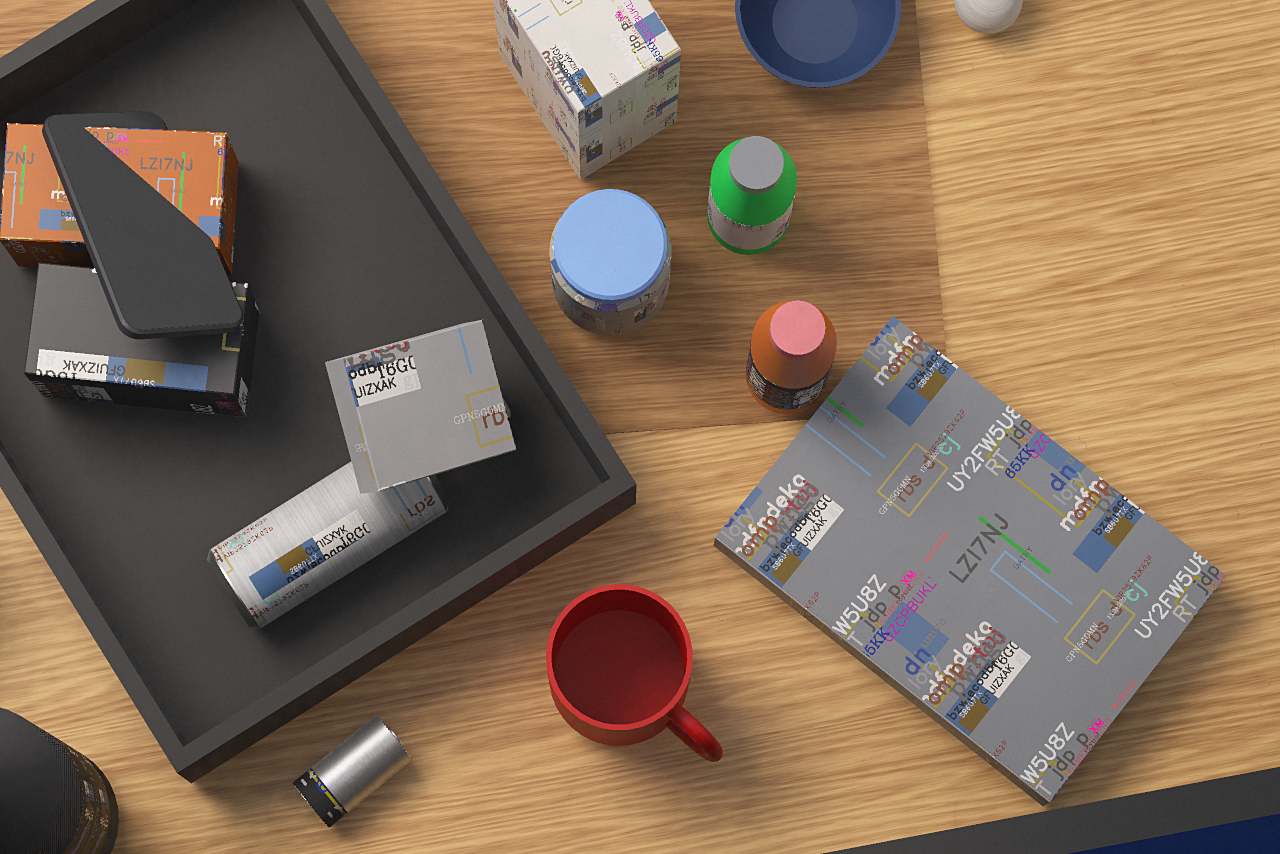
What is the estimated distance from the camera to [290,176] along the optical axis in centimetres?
226.8

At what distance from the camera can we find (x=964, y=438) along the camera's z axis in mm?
2213

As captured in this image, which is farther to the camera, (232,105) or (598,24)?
(232,105)

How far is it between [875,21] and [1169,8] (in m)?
0.176

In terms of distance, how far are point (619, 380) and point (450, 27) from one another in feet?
0.766

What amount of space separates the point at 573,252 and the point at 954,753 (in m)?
0.361

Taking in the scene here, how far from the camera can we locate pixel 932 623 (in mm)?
2195

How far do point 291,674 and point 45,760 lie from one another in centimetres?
26.7

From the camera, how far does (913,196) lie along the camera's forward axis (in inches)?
89.44

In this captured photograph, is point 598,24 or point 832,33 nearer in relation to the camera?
point 598,24

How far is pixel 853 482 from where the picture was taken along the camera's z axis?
2.208 metres

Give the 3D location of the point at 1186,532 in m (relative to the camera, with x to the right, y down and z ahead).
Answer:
(0.315, 0.061, 2.242)

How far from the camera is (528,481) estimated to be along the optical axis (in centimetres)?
223.9

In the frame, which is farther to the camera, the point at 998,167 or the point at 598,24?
the point at 998,167

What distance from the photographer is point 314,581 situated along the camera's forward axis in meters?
2.188

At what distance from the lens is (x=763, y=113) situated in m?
2.280

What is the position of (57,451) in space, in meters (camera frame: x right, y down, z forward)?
(-0.336, 0.014, 2.240)
